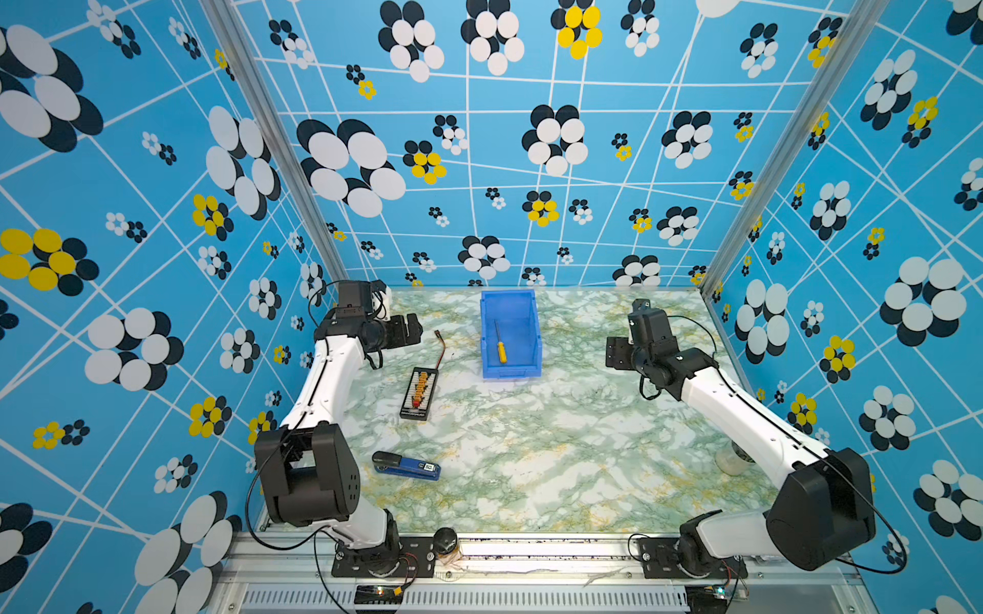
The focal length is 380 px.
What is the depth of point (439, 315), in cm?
115.6
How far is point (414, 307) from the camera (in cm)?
117.8
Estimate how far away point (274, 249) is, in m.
0.900
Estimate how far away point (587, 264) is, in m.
1.202
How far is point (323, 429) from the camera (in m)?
0.448
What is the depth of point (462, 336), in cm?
110.7
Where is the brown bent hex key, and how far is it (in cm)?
(436, 331), 111.5 cm
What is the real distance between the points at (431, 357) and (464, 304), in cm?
21.5
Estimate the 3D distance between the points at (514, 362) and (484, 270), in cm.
34.3
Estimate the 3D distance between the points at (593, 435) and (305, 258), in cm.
90.3
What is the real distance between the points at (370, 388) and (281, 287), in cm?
33.1
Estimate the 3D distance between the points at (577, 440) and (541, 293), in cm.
49.4
